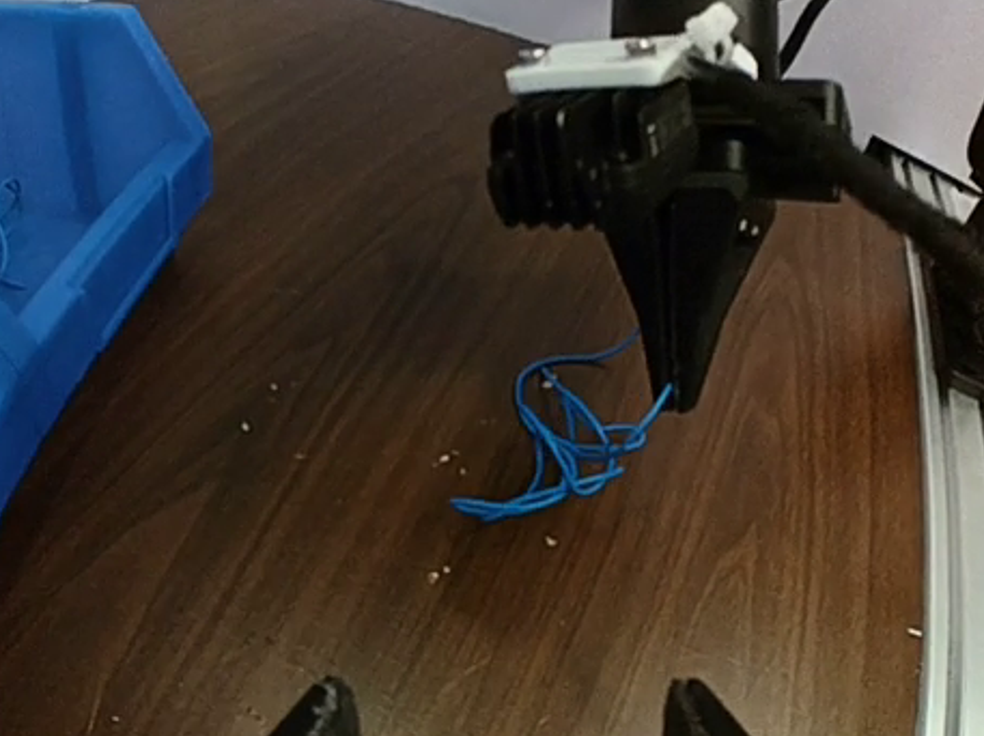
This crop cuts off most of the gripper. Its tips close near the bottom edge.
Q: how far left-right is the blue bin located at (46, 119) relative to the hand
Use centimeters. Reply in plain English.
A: Close to 21.6 centimetres left.
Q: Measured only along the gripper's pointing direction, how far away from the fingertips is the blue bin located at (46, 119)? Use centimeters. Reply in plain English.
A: Approx. 23.4 centimetres.
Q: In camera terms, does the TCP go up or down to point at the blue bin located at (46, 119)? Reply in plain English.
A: Camera frame says up.
